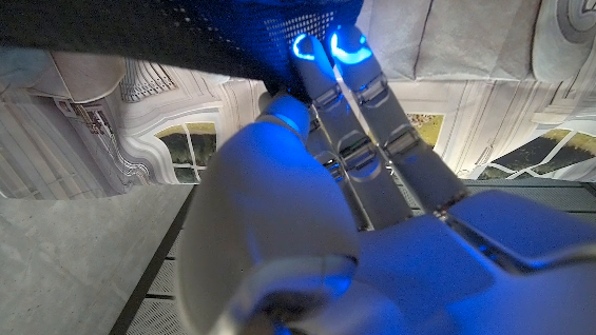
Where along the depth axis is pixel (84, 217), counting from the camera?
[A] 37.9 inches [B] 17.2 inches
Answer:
A
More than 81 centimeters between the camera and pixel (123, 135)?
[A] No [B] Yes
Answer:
A
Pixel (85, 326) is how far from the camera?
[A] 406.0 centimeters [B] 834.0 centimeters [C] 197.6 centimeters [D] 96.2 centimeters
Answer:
D
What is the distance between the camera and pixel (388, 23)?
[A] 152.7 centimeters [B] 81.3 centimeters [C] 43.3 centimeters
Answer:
C
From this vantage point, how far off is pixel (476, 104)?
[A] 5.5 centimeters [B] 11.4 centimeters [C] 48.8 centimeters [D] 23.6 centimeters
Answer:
C
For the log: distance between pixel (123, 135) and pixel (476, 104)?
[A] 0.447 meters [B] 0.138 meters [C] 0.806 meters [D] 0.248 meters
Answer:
C
